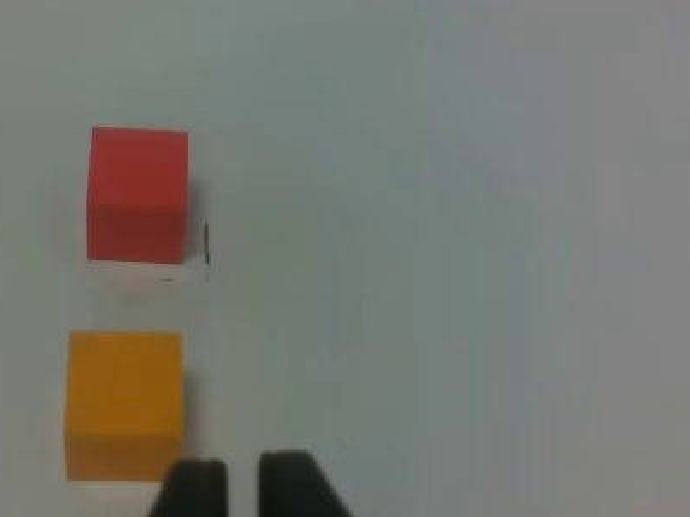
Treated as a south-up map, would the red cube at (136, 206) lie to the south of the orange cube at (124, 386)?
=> yes
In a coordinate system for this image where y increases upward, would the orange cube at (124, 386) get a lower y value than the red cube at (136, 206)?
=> yes
